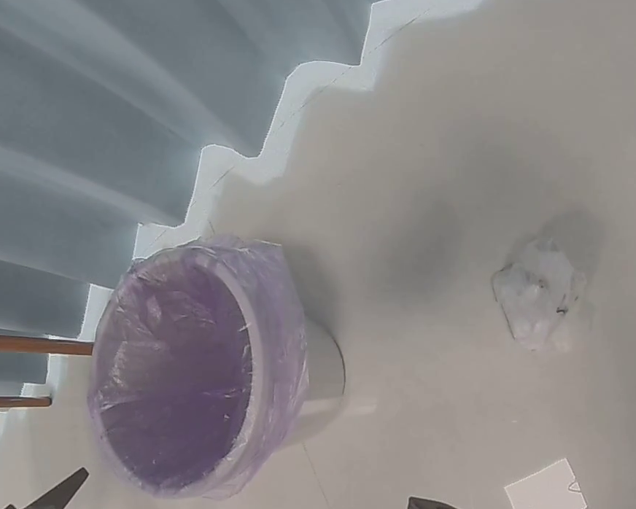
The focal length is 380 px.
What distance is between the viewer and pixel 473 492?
37.0 centimetres

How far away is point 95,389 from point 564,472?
1.691ft

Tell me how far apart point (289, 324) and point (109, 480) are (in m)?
0.644

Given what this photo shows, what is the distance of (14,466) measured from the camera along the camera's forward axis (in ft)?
2.507

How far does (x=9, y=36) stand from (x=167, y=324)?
417 mm

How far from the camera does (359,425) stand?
1.480ft

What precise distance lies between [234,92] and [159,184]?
0.192 metres

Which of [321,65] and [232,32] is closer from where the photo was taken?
[232,32]

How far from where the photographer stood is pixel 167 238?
71.4 centimetres

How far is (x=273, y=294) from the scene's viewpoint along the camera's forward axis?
0.305 m

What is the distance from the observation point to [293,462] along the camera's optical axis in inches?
18.41

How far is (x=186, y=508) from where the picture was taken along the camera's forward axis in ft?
1.676

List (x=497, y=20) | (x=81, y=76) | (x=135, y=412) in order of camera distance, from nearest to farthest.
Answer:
(x=135, y=412), (x=81, y=76), (x=497, y=20)

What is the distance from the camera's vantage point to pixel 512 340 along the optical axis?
1.351 feet

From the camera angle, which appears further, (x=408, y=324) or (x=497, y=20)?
(x=497, y=20)

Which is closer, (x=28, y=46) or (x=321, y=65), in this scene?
(x=28, y=46)

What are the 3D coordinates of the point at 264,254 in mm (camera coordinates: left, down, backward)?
(48, -1, -340)

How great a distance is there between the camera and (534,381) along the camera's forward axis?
38.7 cm

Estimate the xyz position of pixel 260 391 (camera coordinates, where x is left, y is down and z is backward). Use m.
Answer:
(0.040, 0.098, -0.257)

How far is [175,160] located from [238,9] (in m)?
0.261

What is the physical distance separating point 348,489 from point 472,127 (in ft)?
1.649

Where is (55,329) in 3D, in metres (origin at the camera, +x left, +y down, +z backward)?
(0.566, 0.147, -0.677)

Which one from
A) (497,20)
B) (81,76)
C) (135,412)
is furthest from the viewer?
(497,20)
